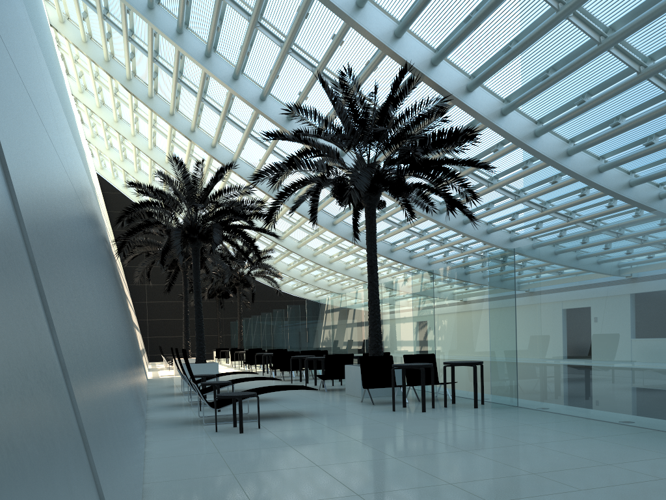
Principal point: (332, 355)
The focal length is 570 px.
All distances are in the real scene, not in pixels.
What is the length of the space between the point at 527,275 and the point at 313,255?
21.9m

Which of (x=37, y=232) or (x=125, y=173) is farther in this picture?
(x=125, y=173)

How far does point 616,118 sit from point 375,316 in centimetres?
651

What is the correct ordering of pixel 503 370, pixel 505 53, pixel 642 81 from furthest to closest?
pixel 505 53, pixel 642 81, pixel 503 370

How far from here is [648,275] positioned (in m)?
6.94

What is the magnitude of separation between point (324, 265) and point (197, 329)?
14.7 meters

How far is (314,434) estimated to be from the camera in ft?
24.2

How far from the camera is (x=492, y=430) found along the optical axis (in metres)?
7.31

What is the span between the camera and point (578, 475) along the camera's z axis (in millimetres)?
4867

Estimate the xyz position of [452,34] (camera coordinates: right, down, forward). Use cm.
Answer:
(244, -652, 1152)

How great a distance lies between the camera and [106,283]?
8.62m

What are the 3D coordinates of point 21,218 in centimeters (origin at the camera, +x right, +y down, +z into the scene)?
(-137, -60, 248)

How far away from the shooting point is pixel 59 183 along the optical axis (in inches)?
197

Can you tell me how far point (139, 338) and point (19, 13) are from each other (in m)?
22.1

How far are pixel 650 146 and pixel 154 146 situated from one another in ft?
74.8

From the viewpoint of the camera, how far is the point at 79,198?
752cm

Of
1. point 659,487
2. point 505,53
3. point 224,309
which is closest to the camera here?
point 659,487

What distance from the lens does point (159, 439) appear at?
736 centimetres

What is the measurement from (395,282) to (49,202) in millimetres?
10804

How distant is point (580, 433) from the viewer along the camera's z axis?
6.88 metres

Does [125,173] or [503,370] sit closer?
[503,370]

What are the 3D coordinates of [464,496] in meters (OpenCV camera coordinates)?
(1.01, 1.08, 4.35)

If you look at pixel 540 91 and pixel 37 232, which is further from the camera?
pixel 540 91
